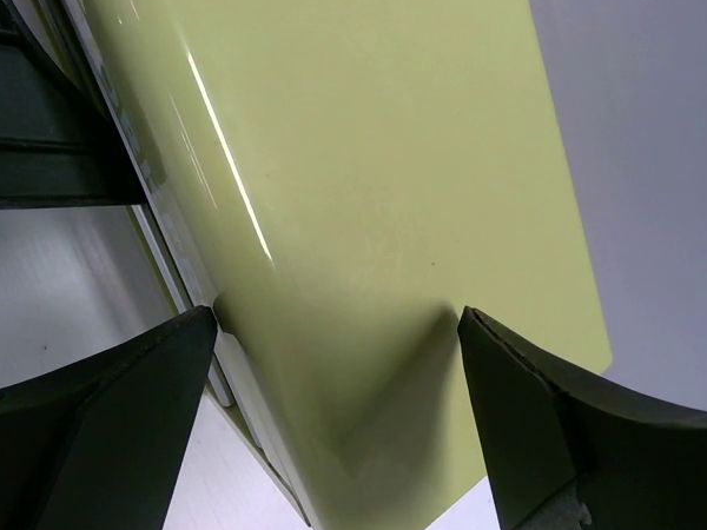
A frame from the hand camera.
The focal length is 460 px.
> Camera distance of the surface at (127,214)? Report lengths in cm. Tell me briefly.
The camera sees the surface at (127,214) at a depth of 29.0 cm.
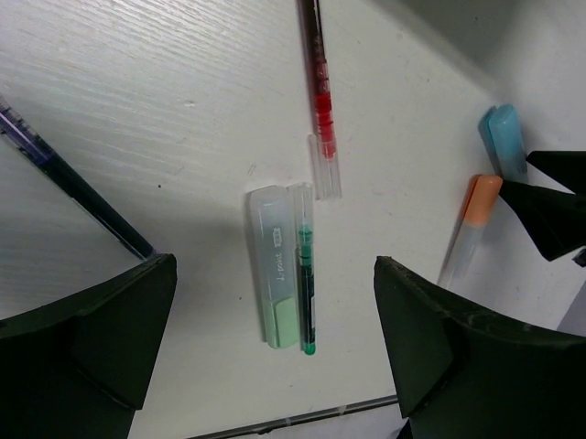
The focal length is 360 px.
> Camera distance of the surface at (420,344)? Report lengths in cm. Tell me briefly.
The camera sees the surface at (420,344) at a depth of 9.8 cm.
